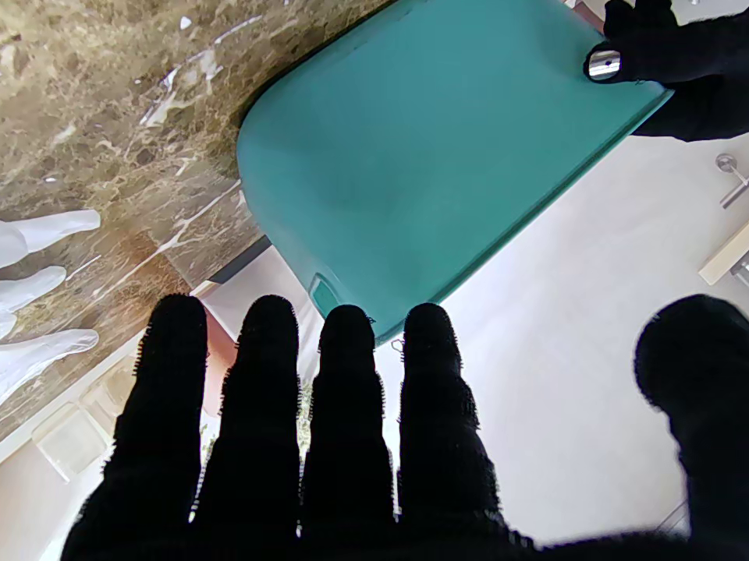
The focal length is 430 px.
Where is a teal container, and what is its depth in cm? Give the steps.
Pixel: (428, 131)
Edges: (344, 35), (519, 230)
Span in the image = sqrt((519 - 344)^2 + (230 - 35)^2) = 262 px
Actual span ≈ 13.9 cm
Depth = focal length * actual span / span in the image = 430 * 13.9 / 262 = 22.8 cm
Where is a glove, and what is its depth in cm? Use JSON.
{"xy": [740, 63], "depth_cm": 20.4}
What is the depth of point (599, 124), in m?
0.228
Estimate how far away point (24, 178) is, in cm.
16.7
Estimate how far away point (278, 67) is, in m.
0.224
